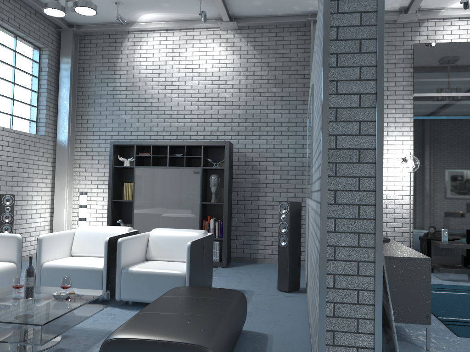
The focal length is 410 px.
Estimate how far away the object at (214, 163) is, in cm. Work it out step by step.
Opposite edges: (206, 158), (224, 160)
True size ≈ 28.6 cm
Size in pixels = √((224 − 206)² + (160 − 158)²) = 18 px
Depth = focal length × true size / size in pixels = 410 × 28.6 / 18 = 651.4 cm
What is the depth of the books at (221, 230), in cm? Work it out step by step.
Opposite edges: (221, 220), (221, 238)
True size ≈ 28.1 cm
Size in pixels = 238 − 220 = 18 px
Depth = focal length × true size / size in pixels = 410 × 28.1 / 18 = 640.1 cm
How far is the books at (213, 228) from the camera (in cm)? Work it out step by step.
Opposite edges: (214, 218), (213, 237)
True size ≈ 30.1 cm
Size in pixels = √((214 − 213)² + (237 − 218)²) = 19 px
Depth = focal length × true size / size in pixels = 410 × 30.1 / 19 = 649.5 cm
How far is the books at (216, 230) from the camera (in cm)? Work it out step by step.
Opposite edges: (216, 220), (216, 238)
True size ≈ 27.0 cm
Size in pixels = 238 − 220 = 18 px
Depth = focal length × true size / size in pixels = 410 × 27.0 / 18 = 615.0 cm
